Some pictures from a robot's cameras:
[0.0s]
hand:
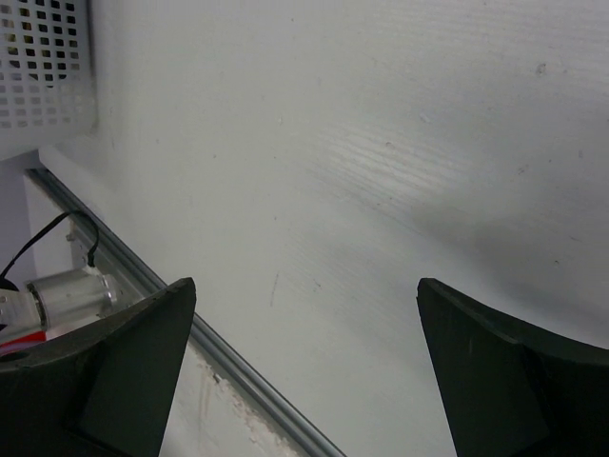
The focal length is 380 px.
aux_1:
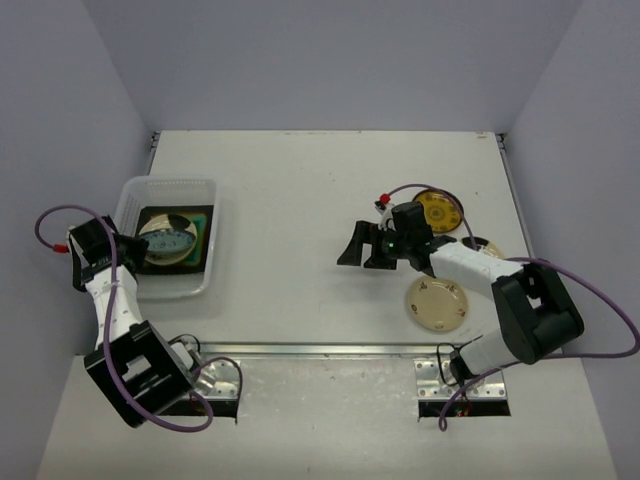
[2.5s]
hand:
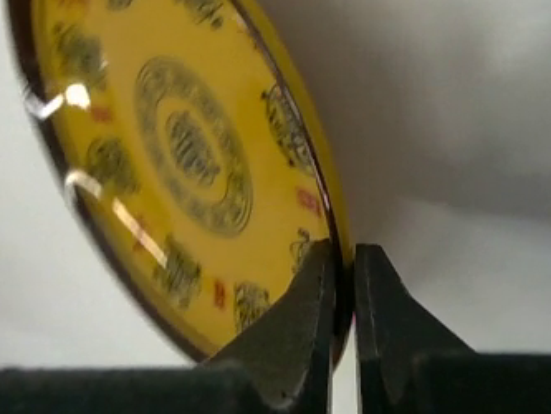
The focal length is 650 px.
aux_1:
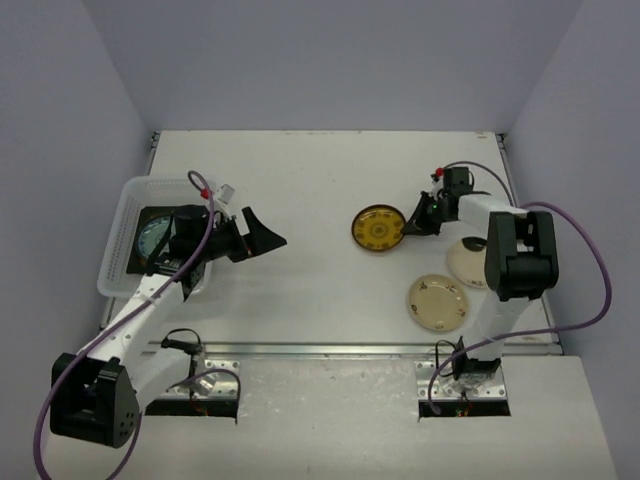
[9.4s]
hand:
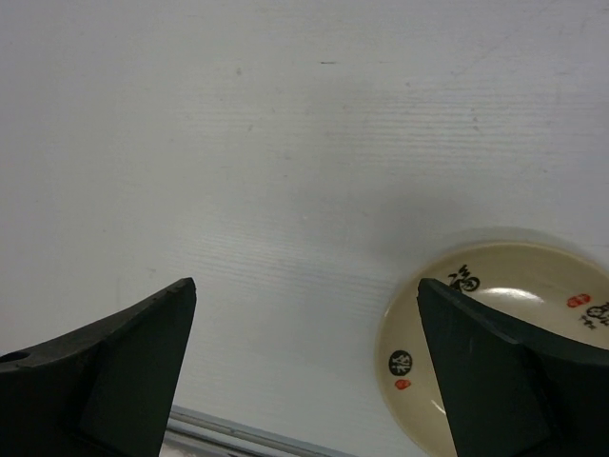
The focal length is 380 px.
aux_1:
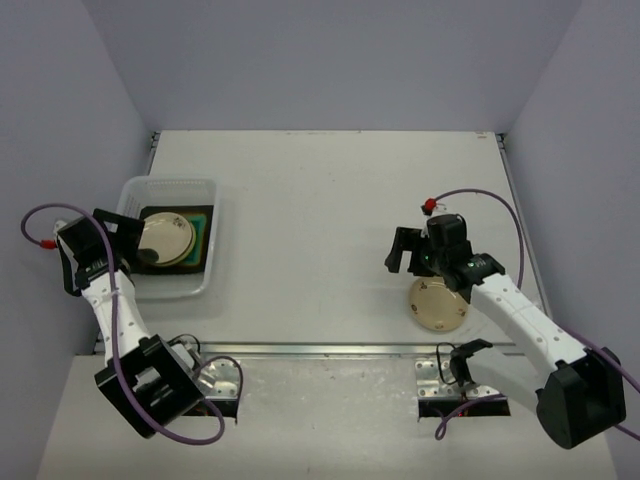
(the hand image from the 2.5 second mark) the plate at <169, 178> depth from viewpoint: 8.3 inches
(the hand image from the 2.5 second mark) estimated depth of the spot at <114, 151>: 8.8 inches
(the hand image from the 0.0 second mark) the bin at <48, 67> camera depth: 13.6 inches
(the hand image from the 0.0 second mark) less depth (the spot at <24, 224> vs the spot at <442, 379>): the spot at <442, 379>
